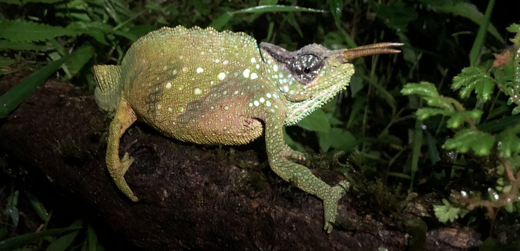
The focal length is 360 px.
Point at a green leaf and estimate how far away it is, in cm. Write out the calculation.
Pixel: (258, 10)
Edge pixels: (209, 25), (324, 10)
Size in the image = sqrt((324 - 209)**2 + (25 - 10)**2) = 116 px
Physical size ~ 6.0 cm
Depth = focal length * physical size / size in the image = 360 * 6.0 / 116 = 18.6 cm
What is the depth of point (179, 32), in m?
0.142
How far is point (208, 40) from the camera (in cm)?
14.0
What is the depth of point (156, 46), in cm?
14.5
